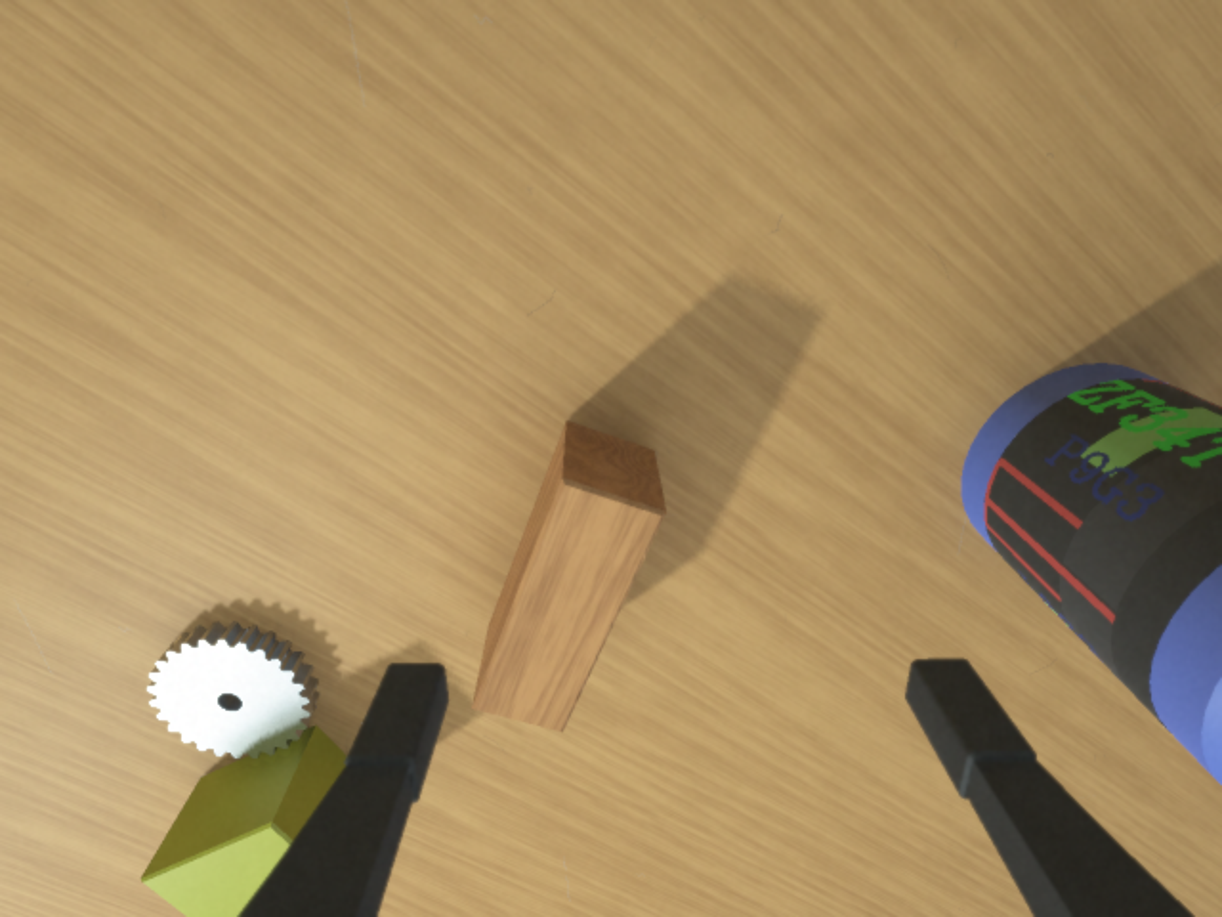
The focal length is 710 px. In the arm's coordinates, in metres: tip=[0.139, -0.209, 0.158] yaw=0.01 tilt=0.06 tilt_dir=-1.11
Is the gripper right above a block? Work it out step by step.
Block: at (569, 575)
Spot straight below the gripper: (634, 415)
Gap right in the image ≈ -0.020 m
Gap up in the image ≈ -0.030 m
Image right, in the arm's axes = (cos(yaw), sin(yaw)) = (cos(0.01), sin(0.01)) = (1.000, 0.010)
Image up, in the arm's axes = (-sin(yaw), cos(yaw)) = (-0.010, 1.000)
Move = gap right * image right + gap up * image up = -0.020 * (1.000, 0.010) + (-0.030) * (-0.010, 1.000) = (-0.020, -0.030) m
Goal = tip + move = (0.139, -0.209) + (-0.020, -0.030) = (0.119, -0.239) m
Distance to move = sqrt((-0.020)^2 + (-0.030)^2) = 0.036 m
Lined up (within 0.02 m)? 0.036 >= 0.02, so no
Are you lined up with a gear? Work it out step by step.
Gear: at (233, 690)
Spot straight below the gripper: (634, 415)
Gap right in the image ≈ -0.140 m
Gap up in the image ≈ -0.097 m
Image right, in the arm's axes = (cos(yaw), sin(yaw)) = (cos(0.01), sin(0.01)) = (1.000, 0.010)
Image up, in the arm's axes = (-sin(yaw), cos(yaw)) = (-0.010, 1.000)
Move = gap right * image right + gap up * image up = -0.140 * (1.000, 0.010) + (-0.097) * (-0.010, 1.000) = (-0.139, -0.098) m
Goal = tip + move = (0.139, -0.209) + (-0.139, -0.098) = (0.000, -0.307) m
Distance to move = sqrt((-0.139)^2 + (-0.098)^2) = 0.170 m
Lined up (within 0.02 m)? 0.170 >= 0.02, so no
